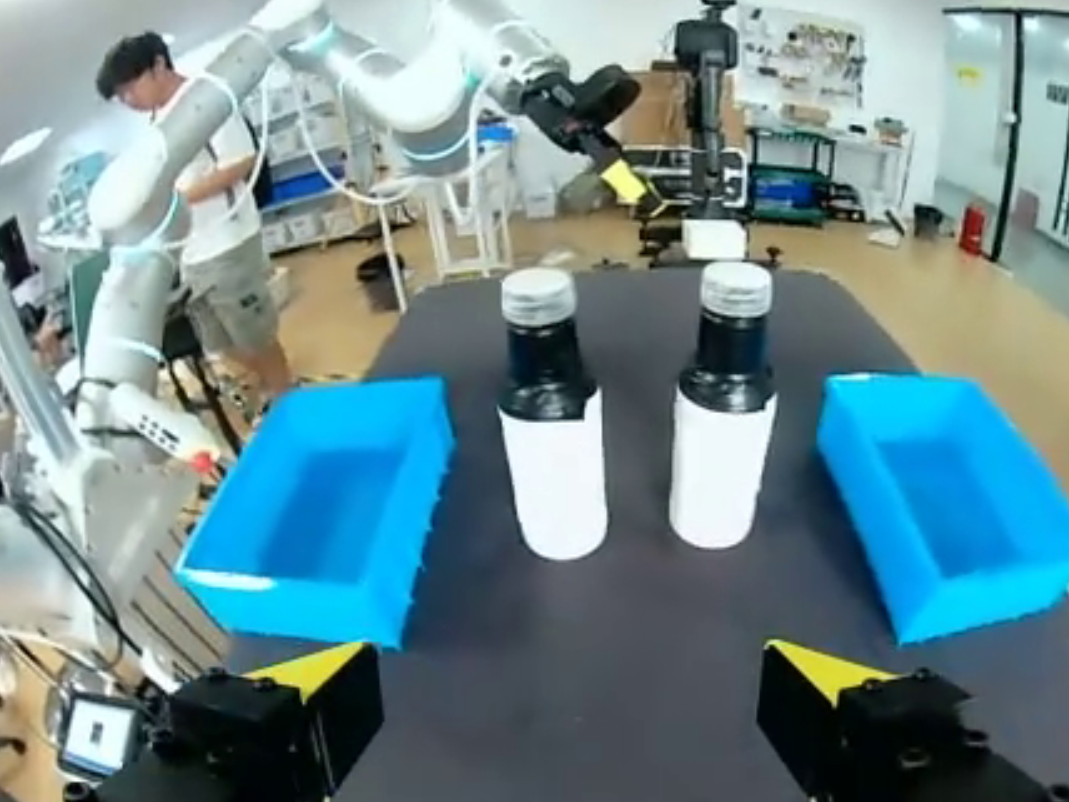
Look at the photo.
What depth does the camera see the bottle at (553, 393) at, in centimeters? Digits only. 29.4
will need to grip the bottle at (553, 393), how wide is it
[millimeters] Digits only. 58
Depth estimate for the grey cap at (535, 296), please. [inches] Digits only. 10.3
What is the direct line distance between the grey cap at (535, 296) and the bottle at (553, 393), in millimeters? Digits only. 57
